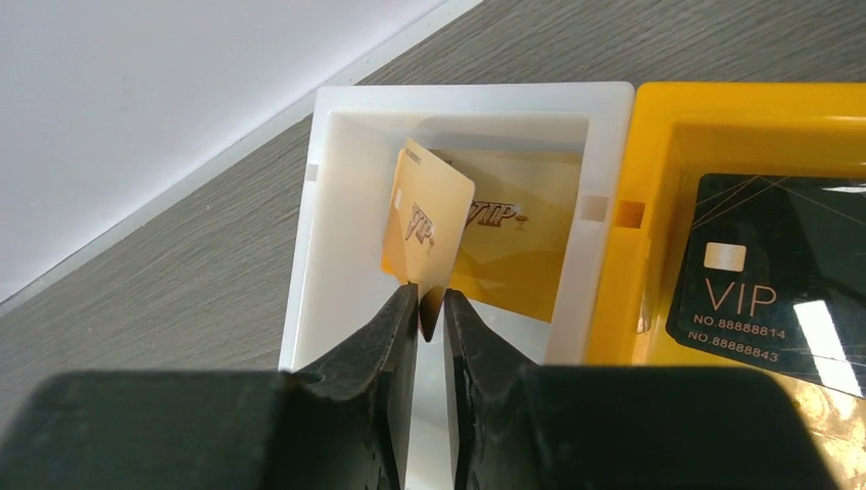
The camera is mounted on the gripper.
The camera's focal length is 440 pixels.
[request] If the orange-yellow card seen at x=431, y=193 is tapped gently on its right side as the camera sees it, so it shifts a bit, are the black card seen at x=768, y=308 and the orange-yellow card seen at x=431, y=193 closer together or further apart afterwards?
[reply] further apart
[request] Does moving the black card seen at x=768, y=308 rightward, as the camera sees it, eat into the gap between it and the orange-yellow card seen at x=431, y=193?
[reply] no
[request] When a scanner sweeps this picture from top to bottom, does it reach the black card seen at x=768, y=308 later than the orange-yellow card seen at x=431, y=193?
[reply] yes
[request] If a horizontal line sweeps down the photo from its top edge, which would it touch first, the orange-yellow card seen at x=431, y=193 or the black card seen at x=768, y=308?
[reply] the orange-yellow card
